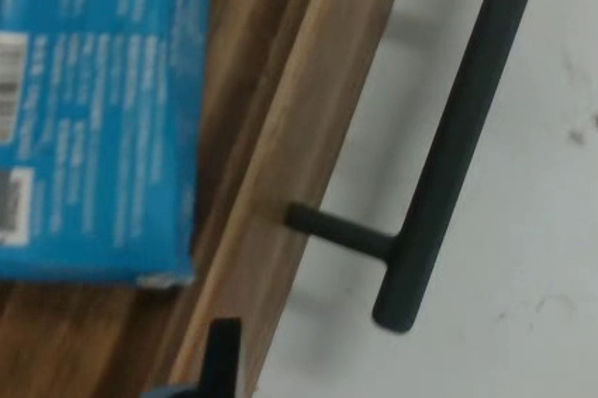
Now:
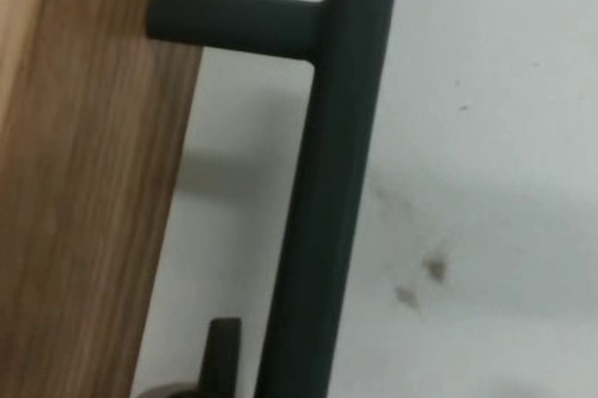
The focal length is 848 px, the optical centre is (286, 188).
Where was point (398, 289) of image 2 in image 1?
[571, 131]
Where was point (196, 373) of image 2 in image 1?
[421, 168]
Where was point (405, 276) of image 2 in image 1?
[578, 123]
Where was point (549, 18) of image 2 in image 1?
out of view
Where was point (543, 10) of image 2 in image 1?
out of view
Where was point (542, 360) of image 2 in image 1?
out of view
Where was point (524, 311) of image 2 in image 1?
out of view
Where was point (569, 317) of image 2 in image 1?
out of view
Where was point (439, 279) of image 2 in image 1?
out of view
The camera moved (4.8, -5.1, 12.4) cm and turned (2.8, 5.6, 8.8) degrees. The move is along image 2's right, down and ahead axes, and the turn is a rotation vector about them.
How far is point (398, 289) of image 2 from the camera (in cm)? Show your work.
Match in image 1: (571, 131)
Lens distortion: small
Corrected for the turn = (571, 131) rotated by (-2.8, -5.6, -8.8) degrees = (473, 138)
Shift in y = 138 - 289 = -151 px
Pixels from centre = 138 - 188 = -50 px
Depth = (focal length * move down - pixels from centre * move ahead) / shift = (848 * (-5.1) - (-50) * 12.4) / (-151) = (-4324.8 - (-620)) / (-151) = -3704.8 / (-151) = 24.5 cm
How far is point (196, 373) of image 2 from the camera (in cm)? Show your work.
Match in image 1: (421, 168)
Lens distortion: small
Corrected for the turn = (421, 168) rotated by (-2.8, -5.6, -8.8) degrees = (336, 195)
Shift in y = 195 - 373 = -178 px
Pixels from centre = 195 - 188 = 7 px
Depth = (focal length * move down - pixels from centre * move ahead) / shift = (848 * (-5.1) - 7 * 12.4) / (-178) = (-4324.8 - 86.8) / (-178) = -4411.6 / (-178) = 24.8 cm
